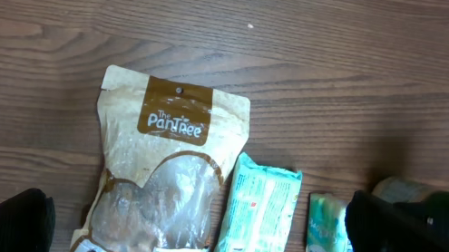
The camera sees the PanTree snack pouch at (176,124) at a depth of 28.7 cm.
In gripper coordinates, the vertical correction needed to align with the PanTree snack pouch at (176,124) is 7.3 cm down.
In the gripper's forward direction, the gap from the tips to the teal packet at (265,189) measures 16.3 cm.
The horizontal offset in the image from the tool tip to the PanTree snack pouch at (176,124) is 1.4 cm left.
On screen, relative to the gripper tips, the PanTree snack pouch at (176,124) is higher.
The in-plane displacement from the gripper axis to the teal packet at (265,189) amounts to 7.7 cm right and 14.2 cm down.
